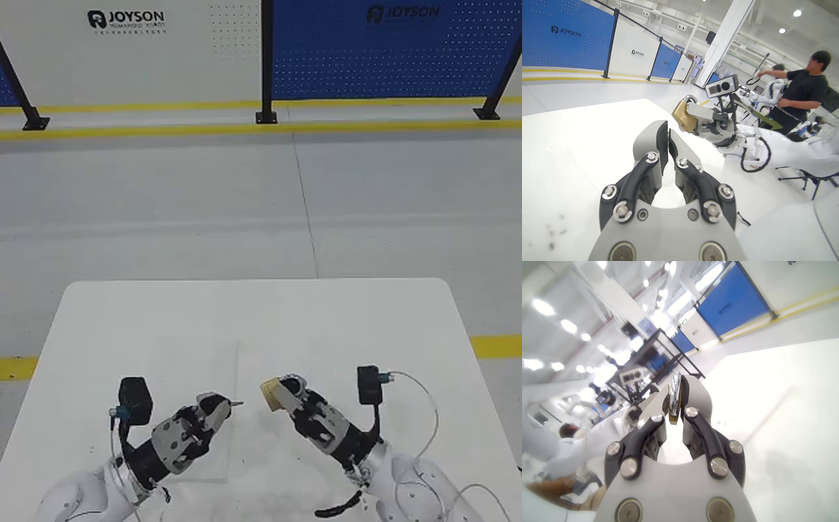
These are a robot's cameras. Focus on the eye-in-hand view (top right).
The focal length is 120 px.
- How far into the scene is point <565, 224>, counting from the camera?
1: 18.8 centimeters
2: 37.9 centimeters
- 1
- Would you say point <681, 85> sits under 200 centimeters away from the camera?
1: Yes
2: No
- 2
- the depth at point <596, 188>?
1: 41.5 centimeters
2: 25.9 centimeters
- 2
